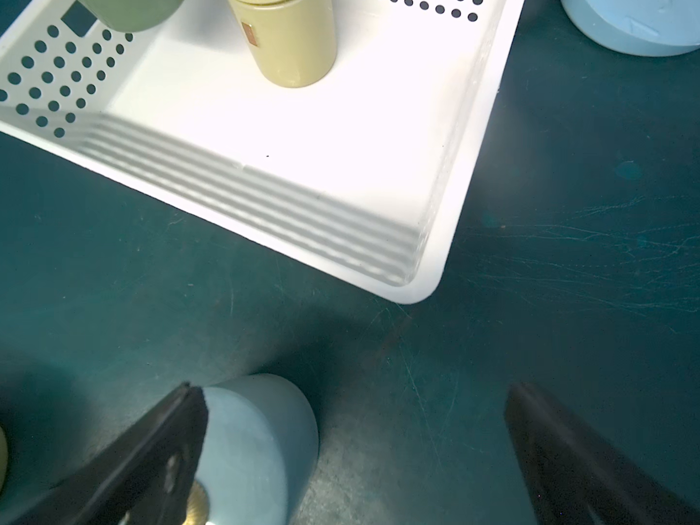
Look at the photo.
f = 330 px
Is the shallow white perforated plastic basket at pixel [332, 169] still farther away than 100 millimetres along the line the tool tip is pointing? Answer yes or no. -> yes
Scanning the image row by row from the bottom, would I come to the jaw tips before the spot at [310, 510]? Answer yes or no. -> no
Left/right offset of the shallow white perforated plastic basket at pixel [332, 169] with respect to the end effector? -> 17 millimetres to the left
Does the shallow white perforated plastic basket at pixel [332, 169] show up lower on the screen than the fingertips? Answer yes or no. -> no
